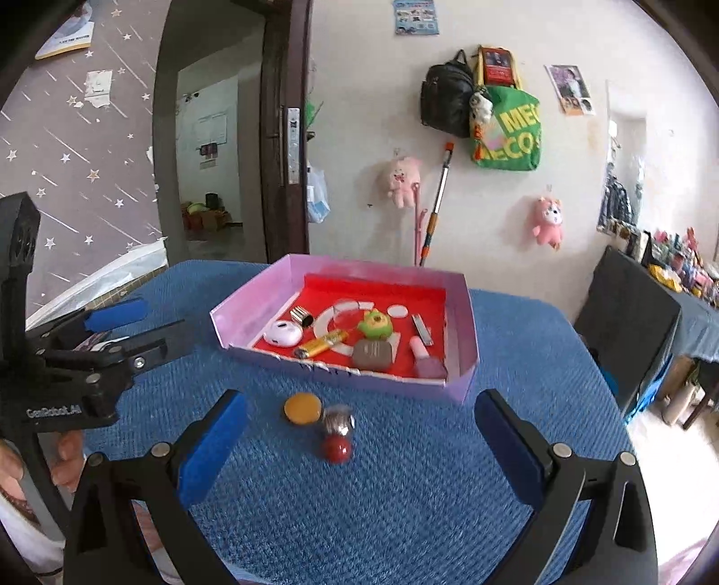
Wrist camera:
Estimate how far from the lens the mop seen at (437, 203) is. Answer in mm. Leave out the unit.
1129
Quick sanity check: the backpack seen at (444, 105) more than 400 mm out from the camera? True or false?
true
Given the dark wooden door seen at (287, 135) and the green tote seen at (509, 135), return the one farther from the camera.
green tote
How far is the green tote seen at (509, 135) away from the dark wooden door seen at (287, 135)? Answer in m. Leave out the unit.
0.85
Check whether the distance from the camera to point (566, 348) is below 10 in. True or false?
false
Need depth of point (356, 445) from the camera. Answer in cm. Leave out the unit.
24
